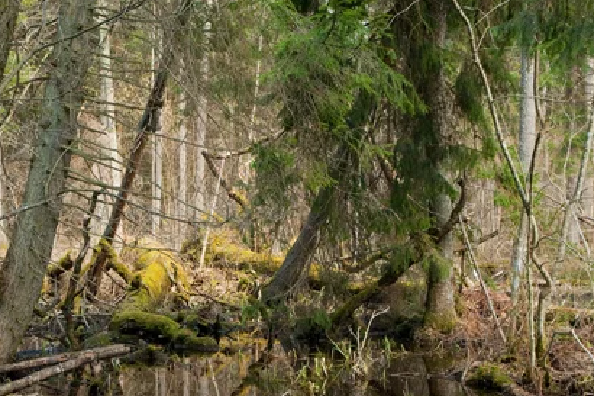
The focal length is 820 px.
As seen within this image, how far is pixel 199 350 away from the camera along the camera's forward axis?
40.3ft

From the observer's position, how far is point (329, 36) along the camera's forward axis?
8829mm

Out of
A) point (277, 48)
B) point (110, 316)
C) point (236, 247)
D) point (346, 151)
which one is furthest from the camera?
point (236, 247)

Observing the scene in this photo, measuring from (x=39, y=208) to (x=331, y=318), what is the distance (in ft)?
18.8

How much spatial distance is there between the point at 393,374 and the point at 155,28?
4953 mm

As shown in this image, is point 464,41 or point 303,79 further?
point 464,41

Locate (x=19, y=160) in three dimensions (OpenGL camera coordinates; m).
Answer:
(-2.85, 0.39, -8.34)

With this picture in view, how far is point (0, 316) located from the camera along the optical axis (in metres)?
8.28

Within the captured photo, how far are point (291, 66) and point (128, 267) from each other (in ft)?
23.1

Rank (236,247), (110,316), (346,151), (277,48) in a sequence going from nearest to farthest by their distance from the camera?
(277,48), (346,151), (110,316), (236,247)

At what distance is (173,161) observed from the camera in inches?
986

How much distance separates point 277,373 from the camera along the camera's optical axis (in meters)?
10.2

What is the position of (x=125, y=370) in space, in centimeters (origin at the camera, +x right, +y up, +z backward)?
(-225, -226, -1059)

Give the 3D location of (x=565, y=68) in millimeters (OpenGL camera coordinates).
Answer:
(2730, 1308, -8478)

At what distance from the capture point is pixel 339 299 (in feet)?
40.0

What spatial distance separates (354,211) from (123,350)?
3.70 m

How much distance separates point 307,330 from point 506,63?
5.04 m

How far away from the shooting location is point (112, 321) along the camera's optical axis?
1224cm

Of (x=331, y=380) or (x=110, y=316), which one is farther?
(x=110, y=316)

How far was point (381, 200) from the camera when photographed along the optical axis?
36.2 feet

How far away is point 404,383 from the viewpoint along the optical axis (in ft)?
30.7

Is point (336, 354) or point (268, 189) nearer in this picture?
point (268, 189)

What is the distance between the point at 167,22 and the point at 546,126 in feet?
13.0
